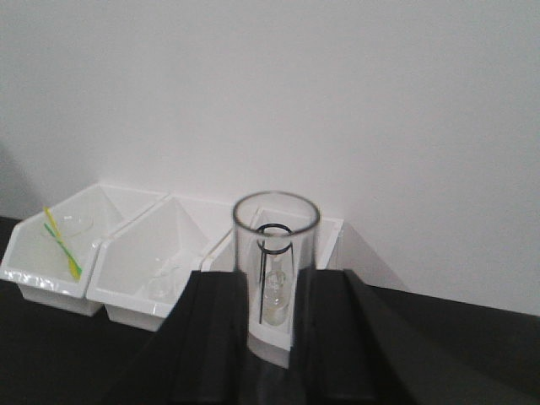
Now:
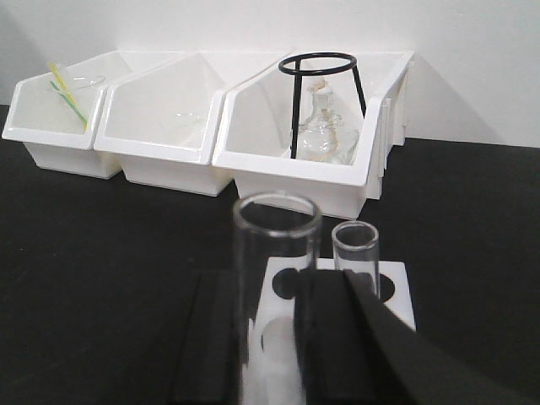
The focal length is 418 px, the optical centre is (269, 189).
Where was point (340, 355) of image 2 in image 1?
on the gripper
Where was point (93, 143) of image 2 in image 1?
[85, 292]
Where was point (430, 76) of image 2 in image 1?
[355, 238]
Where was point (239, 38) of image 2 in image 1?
[208, 191]
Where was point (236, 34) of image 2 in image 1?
[206, 188]
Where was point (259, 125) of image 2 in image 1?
hidden
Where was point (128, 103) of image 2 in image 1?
[117, 255]
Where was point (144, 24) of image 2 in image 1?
[127, 169]
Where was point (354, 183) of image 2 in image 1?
hidden
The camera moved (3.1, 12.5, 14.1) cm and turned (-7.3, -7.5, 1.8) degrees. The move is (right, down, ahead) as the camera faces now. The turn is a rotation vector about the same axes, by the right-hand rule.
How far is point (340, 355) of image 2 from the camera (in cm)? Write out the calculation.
In image 1: it moves with the camera, so can't triangulate
Depth ≈ 7.9 cm
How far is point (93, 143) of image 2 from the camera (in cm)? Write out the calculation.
In image 1: (85, 292)
Lens distortion: small
Without the rotation = (85, 292) rotated by (7.3, 7.5, -1.8) degrees = (153, 238)
Parallax in y = 238 - 143 = 95 px
Pixels from centre = 238 - 189 = 49 px
Depth = (focal length × move down - pixels from centre × move ahead) / parallax = (418 × 12.5 - 49 × 14.1) / 95 = (5225 - 690.9) / 95 = 4534.1 / 95 = 47.7 cm
